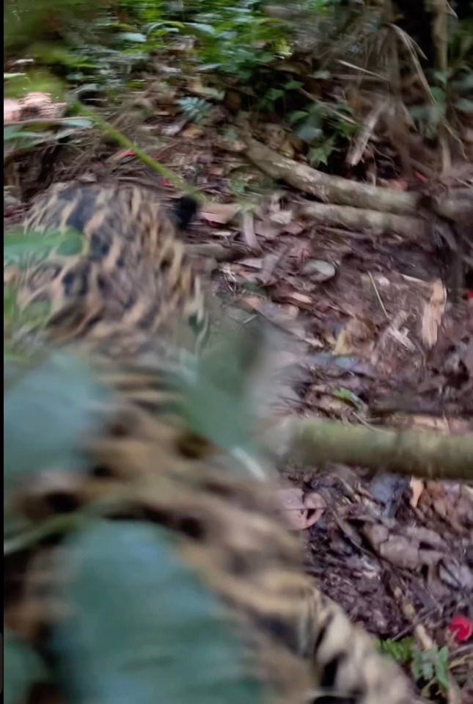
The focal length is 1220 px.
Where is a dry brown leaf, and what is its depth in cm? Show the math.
Location: (433, 314)
Opposite edges: (427, 346), (439, 279)
Size in pixels = √((439 - 427)² + (346 - 279)²) = 68 px
Physical size ≈ 16.6 cm
Depth = focal length × physical size / size in pixels = 1220 × 16.6 / 68 = 297.8 cm
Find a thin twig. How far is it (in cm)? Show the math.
Location: (378, 296)
Opposite edges: (368, 271), (388, 319)
Size in pixels = √((388 - 368)² + (319 - 271)²) = 52 px
Physical size ≈ 12.9 cm
Depth = focal length × physical size / size in pixels = 1220 × 12.9 / 52 = 302.7 cm
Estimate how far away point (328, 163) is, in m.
3.329
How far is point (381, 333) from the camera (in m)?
2.935
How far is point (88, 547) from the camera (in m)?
1.405
